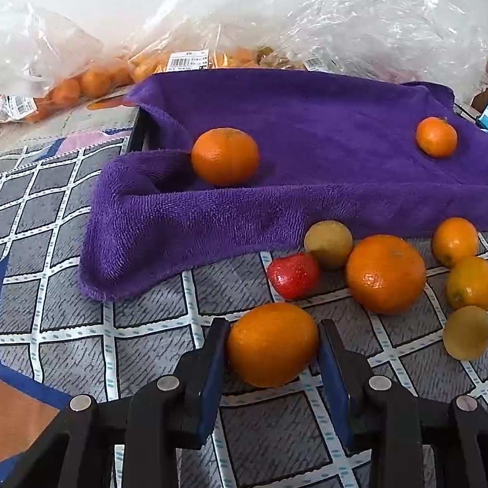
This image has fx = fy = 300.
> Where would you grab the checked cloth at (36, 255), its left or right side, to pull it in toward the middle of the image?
right
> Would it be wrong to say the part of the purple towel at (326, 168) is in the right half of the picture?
no
